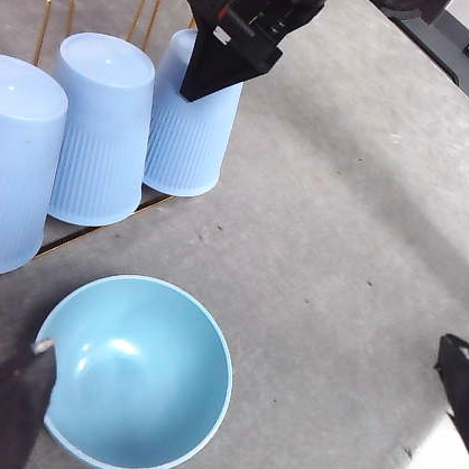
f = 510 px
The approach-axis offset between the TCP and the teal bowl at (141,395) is 18 centimeters.
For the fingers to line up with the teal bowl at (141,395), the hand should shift 7 centimeters left.
